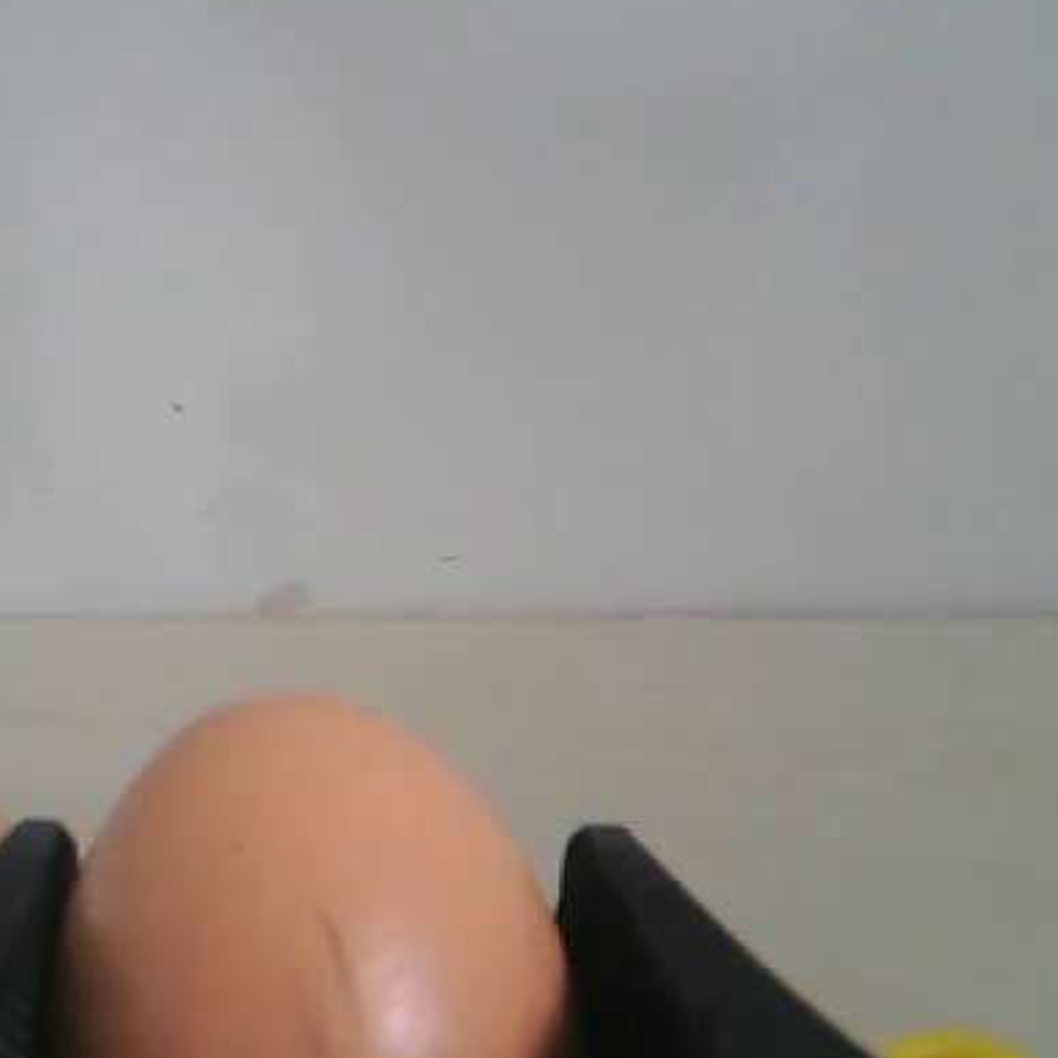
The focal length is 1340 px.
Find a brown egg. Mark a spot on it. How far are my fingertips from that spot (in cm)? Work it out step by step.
Where the fingertips would meet: at (327, 919), depth ≈ 12.0 cm
Brown egg: at (317, 1034), depth ≈ 8.3 cm
Ahead = object depth - fingertip depth = 8.3 - 12.0 = -3.7 cm
Right of the fingertips ≈ 0.0 cm
Down from the fingertips ≈ -0.3 cm
Distance = sqrt(ahead^2 + right^2 + down^2) = sqrt((-3.7)^2 + 0.0^2 + (-0.3)^2) = 3.7 cm
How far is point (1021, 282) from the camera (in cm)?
24.7
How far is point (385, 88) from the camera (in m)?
0.293
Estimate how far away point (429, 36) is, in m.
0.282
